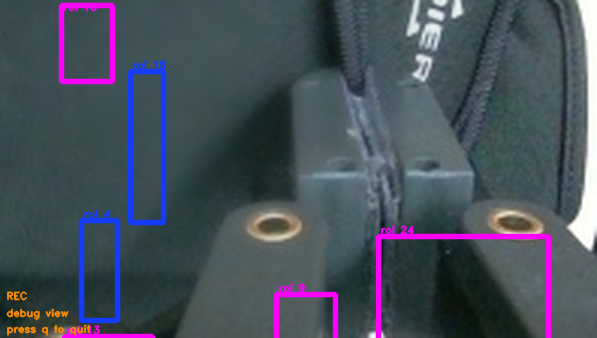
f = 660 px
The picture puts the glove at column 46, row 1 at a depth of 106 mm.
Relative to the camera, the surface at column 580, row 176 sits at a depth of 164 mm.
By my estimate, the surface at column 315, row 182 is 86 mm from the camera.
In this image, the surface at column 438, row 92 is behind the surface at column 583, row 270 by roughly 75 mm.
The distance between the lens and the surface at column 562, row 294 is 66 mm.
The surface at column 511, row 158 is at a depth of 160 mm.
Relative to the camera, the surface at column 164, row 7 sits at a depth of 114 mm.
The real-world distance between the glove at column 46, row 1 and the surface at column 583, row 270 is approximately 89 mm.
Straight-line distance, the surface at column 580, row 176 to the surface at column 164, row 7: 111 mm.
